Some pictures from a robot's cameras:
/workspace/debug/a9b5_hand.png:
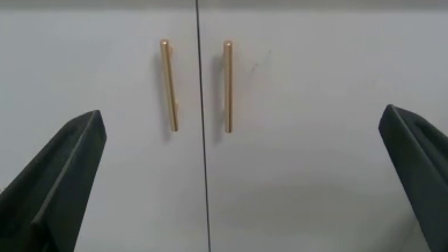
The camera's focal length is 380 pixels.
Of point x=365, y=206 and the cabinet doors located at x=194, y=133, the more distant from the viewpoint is point x=365, y=206.
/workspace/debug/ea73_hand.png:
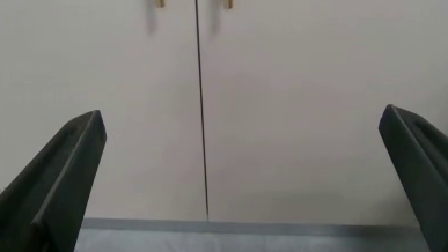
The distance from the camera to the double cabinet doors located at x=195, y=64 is 0.525 meters.
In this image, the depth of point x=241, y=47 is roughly 0.509 meters.
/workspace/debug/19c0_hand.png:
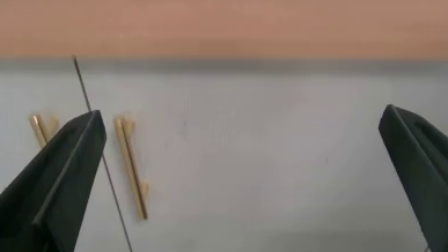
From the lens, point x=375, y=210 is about 0.444 meters away.
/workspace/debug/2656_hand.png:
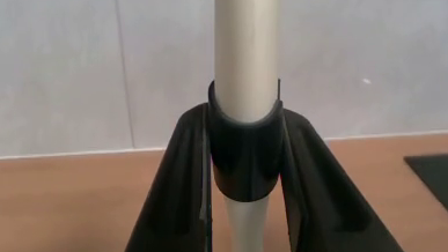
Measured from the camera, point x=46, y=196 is 0.562 meters away.
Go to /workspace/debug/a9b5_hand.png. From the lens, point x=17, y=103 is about 0.558 meters away.
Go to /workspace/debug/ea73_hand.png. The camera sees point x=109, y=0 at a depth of 0.465 meters.
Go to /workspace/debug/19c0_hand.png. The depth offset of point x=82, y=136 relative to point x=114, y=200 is -0.327 meters.
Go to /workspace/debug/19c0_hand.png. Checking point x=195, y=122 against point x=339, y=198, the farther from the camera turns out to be point x=339, y=198.
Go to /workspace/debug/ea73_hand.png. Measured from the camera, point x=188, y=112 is 0.584 meters away.
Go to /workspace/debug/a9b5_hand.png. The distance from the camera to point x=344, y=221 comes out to 0.757 meters.
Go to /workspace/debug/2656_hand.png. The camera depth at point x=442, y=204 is 0.629 meters.
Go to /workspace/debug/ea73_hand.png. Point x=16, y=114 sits 0.587 meters from the camera.
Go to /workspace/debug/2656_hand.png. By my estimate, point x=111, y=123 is 0.675 meters from the camera.
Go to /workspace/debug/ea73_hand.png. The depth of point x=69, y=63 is 0.525 meters.
